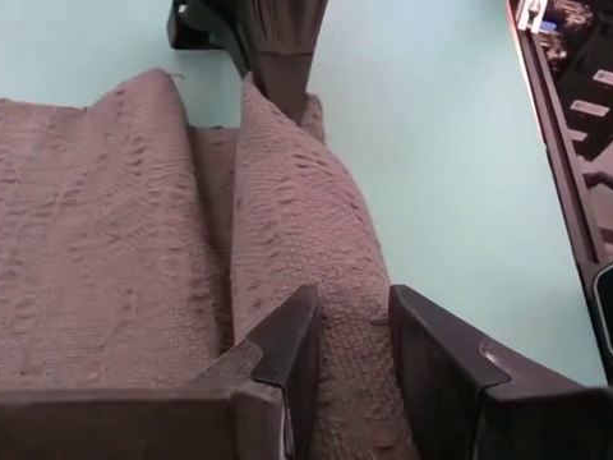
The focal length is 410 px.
Query: Estimate depth: the surface at [388, 422].
A. 42 millimetres
B. 92 millimetres
C. 19 millimetres
D. 201 millimetres
Result: B.
Query: Estimate depth: the surface at [431, 72].
A. 327 millimetres
B. 682 millimetres
Result: A.
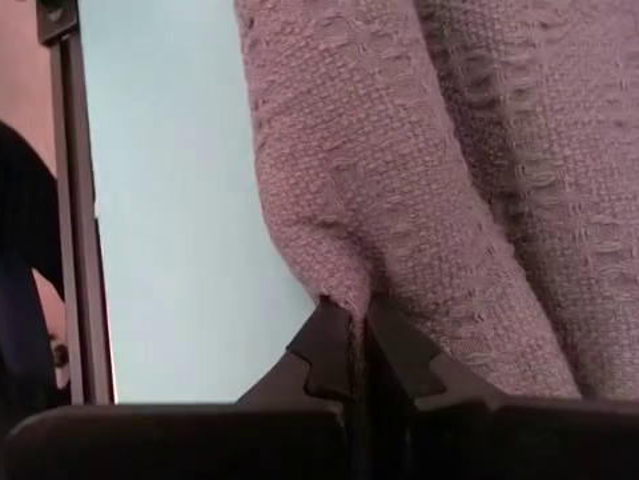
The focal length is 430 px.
Query: Estimate depth: the surface at [188, 36].
A. 167 millimetres
B. 89 millimetres
Result: A.
Query: Estimate depth: the surface at [265, 91].
A. 149 millimetres
B. 105 millimetres
Result: B.
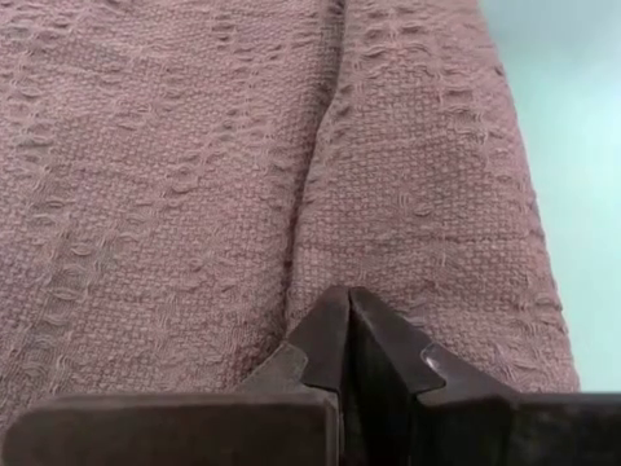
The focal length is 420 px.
Query: Estimate depth: the surface at [97, 101].
A. 84 millimetres
B. 150 millimetres
C. 266 millimetres
Result: B.
Query: Estimate depth: the surface at [267, 36].
A. 337 millimetres
B. 166 millimetres
C. 684 millimetres
D. 82 millimetres
Result: B.
